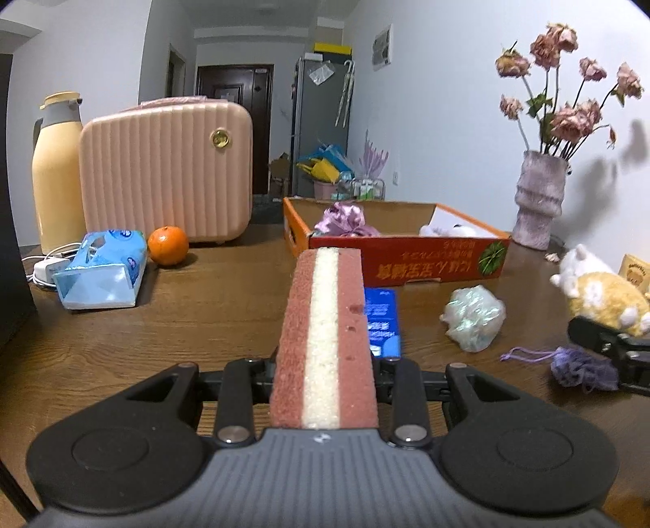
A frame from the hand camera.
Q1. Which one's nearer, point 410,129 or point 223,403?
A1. point 223,403

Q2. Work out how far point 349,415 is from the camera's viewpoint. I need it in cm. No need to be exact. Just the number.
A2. 7

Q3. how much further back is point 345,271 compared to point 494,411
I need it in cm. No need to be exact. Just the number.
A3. 7

